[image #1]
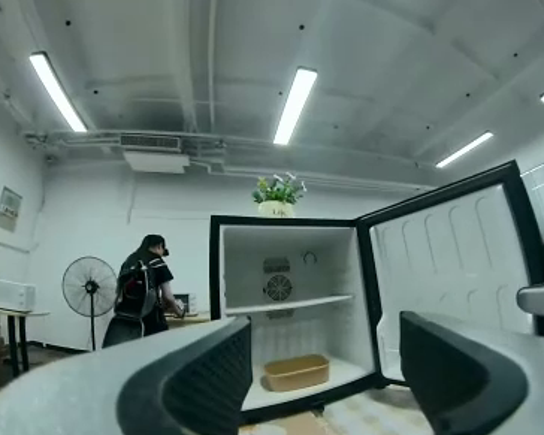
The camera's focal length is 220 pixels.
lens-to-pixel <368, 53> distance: 2.27 m
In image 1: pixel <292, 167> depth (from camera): 3.82 m
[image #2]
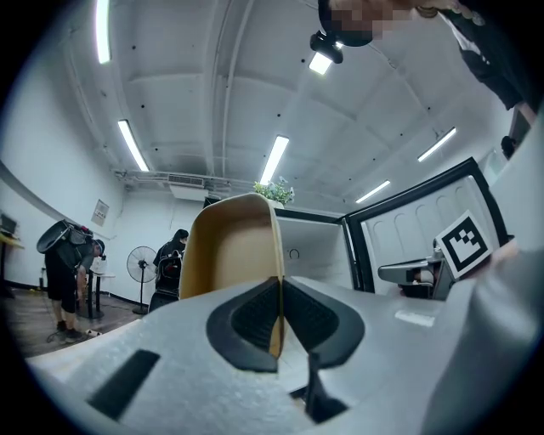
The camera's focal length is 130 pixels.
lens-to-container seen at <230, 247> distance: 0.17 m
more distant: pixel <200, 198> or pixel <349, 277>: Pixel <200, 198>
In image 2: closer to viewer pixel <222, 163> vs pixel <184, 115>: Pixel <184, 115>
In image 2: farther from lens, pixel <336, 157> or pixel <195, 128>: Pixel <336, 157>
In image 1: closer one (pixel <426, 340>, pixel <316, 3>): Pixel <426, 340>
